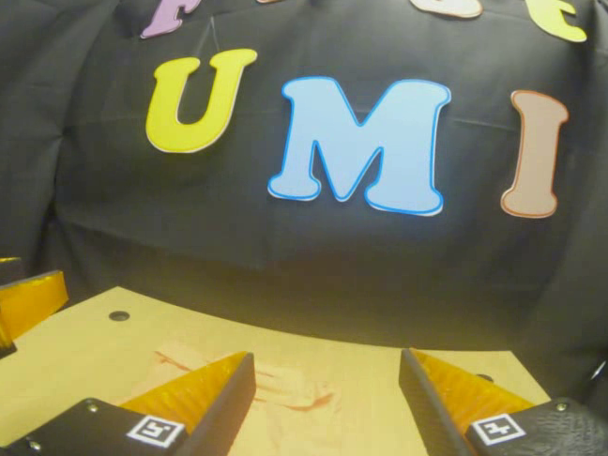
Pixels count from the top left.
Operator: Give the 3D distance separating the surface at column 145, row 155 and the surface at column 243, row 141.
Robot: 28.0 cm.
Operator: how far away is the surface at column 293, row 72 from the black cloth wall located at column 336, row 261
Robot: 47.6 cm.
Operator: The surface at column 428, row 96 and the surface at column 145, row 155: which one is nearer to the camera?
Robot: The surface at column 428, row 96.
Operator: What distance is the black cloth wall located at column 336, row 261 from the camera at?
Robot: 59.5 cm.
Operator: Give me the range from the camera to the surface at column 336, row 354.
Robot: 57.5 cm.
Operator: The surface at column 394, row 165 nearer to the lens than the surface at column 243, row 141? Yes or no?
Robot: Yes.
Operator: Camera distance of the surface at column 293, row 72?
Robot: 58.4 cm.
